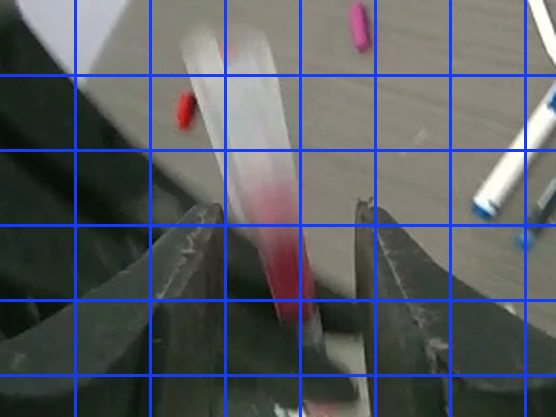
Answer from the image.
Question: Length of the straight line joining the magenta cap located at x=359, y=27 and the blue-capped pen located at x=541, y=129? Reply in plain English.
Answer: Roughly 0.178 m.

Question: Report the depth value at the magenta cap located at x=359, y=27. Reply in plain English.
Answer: Depth: 0.576 m.

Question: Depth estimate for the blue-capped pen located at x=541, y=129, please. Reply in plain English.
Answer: It's about 0.463 m away.

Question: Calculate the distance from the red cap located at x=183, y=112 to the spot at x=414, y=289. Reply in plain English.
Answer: I'd say 0.577 m.

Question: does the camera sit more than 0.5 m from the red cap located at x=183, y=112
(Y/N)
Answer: Y.

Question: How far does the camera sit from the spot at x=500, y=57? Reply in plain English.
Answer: The depth is 0.507 m.

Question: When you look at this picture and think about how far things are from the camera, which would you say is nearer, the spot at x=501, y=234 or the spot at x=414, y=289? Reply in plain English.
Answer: Pretty sure it's the spot at x=414, y=289.

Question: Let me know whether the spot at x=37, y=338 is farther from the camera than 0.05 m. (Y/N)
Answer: Y.

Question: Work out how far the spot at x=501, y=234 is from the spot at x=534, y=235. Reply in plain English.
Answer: Best guess: 0.022 m.

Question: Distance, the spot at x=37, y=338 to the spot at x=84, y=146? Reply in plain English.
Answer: About 0.091 m.

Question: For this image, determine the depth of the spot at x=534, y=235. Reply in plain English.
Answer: 0.456 m, roughly.

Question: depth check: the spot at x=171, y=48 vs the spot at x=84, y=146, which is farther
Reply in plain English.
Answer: My answer is the spot at x=171, y=48.

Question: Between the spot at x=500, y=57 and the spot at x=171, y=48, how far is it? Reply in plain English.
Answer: roughly 0.332 m

